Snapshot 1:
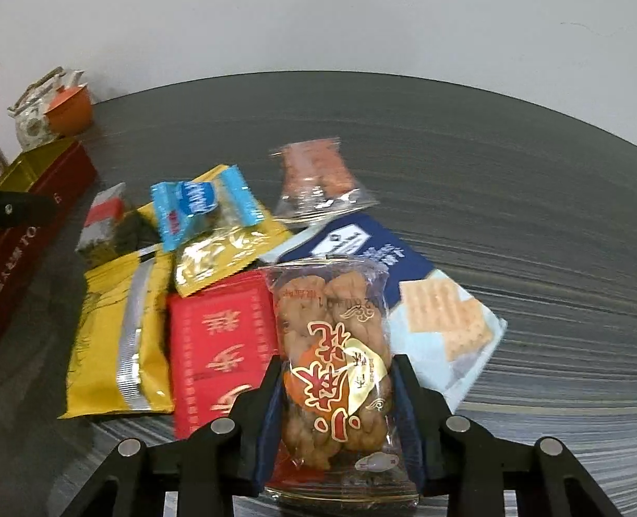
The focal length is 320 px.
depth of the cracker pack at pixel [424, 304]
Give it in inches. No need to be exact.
5 inches.
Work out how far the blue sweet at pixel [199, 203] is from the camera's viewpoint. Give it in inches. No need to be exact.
6 inches.
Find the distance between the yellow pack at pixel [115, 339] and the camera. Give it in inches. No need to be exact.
5 inches.
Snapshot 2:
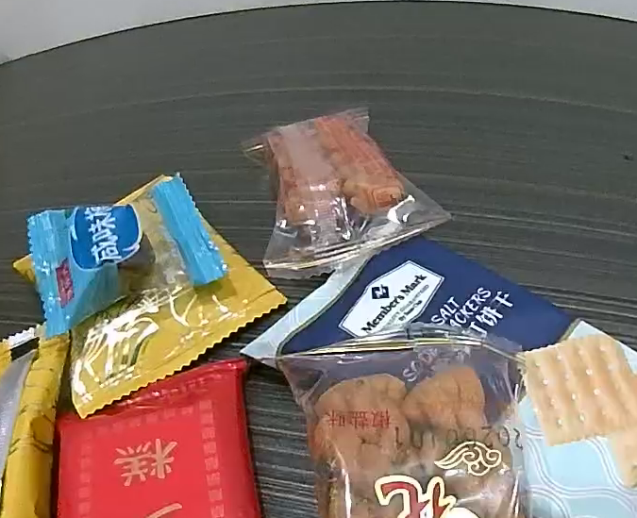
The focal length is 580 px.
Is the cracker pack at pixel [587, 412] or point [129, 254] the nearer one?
The cracker pack at pixel [587, 412].
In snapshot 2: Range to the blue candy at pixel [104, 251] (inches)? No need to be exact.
6 inches.
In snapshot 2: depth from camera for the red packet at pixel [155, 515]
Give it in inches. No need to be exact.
5 inches.
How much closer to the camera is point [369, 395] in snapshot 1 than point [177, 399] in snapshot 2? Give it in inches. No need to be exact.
2 inches.
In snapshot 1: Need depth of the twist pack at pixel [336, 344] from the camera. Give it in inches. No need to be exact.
4 inches.
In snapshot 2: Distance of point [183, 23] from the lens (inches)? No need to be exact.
18 inches.
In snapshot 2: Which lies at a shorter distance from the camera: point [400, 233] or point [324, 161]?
Point [400, 233].
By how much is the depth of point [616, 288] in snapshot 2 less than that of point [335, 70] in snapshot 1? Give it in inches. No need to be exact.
8 inches.
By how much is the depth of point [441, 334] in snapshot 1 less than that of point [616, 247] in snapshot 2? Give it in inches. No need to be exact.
2 inches.
